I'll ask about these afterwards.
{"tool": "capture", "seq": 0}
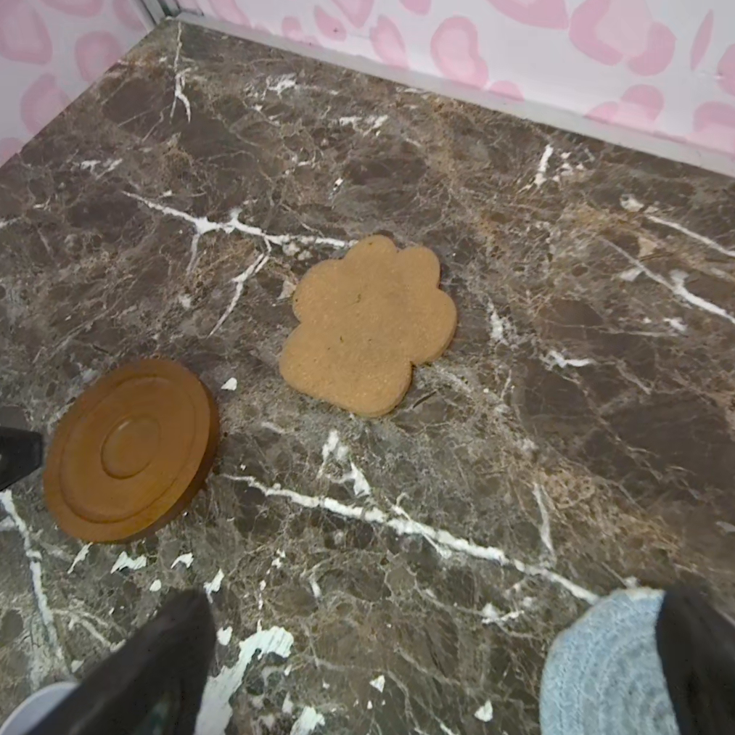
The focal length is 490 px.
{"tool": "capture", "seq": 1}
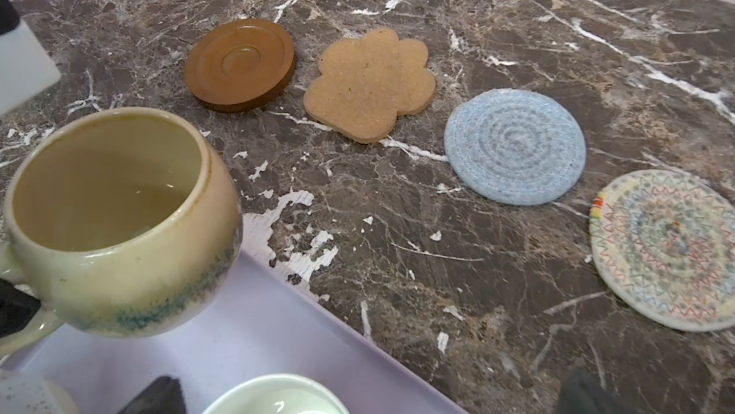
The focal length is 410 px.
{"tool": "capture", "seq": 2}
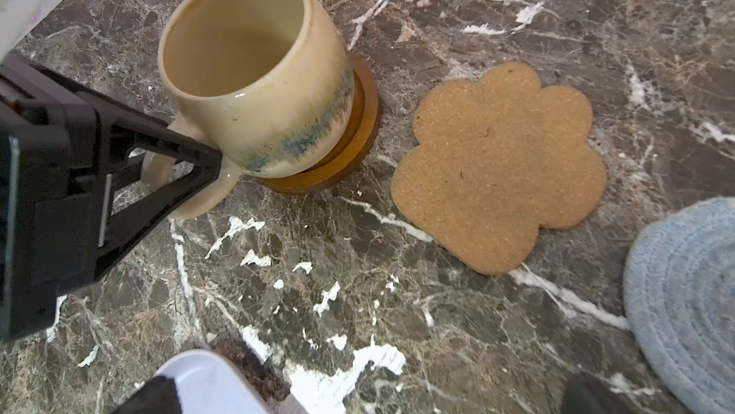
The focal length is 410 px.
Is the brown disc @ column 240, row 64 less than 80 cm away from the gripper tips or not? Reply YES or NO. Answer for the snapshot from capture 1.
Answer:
YES
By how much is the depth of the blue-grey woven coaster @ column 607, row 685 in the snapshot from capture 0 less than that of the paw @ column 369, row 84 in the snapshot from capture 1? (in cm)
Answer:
15.0 cm
